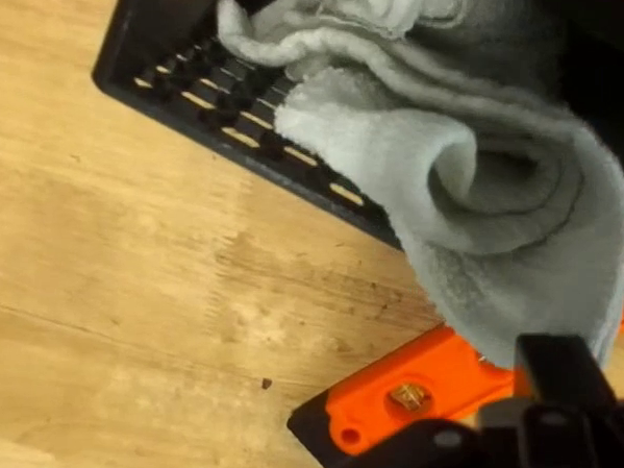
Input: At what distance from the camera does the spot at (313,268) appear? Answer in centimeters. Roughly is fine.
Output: 35
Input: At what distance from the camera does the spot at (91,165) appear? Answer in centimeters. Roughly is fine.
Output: 35
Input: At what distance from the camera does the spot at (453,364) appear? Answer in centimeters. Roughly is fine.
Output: 34
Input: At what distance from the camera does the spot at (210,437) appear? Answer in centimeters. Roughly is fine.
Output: 40
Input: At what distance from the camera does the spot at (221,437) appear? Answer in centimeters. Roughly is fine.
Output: 40
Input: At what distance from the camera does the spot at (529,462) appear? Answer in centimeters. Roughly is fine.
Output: 10
